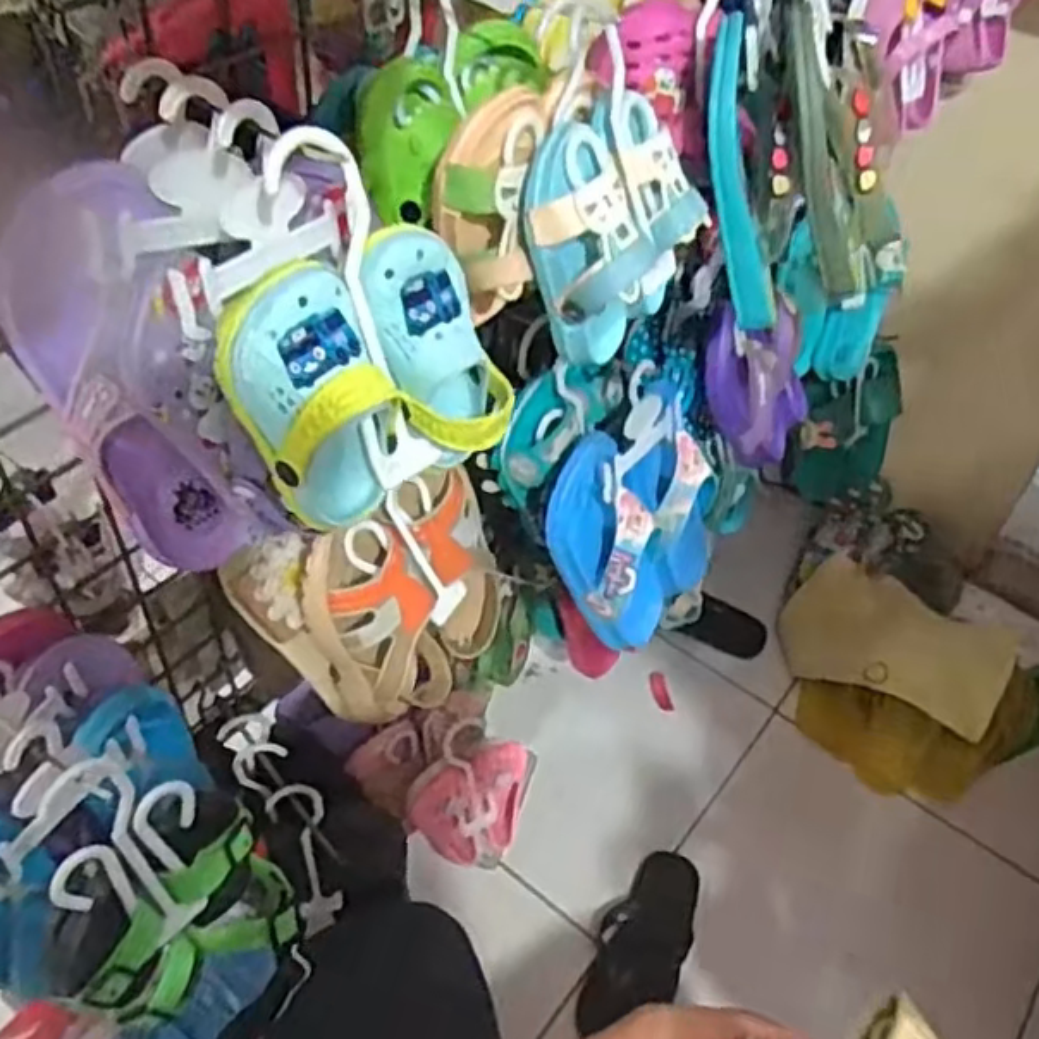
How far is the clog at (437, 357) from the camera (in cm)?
44.5
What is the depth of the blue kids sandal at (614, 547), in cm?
76.8
